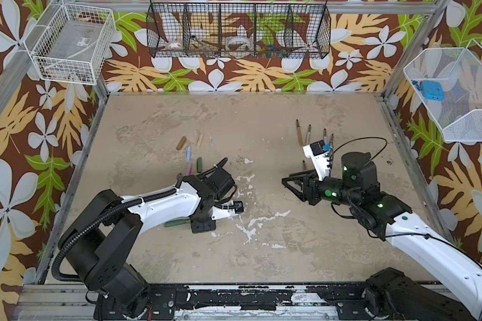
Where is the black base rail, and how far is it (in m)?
(188, 301), 0.763 m
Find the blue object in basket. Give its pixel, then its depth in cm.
(431, 90), 87.1 cm
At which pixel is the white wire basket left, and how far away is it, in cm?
(73, 43), 87.3 cm
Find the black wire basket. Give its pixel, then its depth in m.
(238, 25), 1.008 m
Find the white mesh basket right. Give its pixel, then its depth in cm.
(464, 92), 84.8 cm
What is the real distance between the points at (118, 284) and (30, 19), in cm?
72.2
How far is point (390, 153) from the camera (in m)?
1.050
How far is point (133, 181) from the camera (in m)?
0.977
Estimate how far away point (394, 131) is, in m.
1.139
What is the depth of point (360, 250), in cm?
84.5
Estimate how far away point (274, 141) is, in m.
1.076
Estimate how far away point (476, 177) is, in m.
0.804
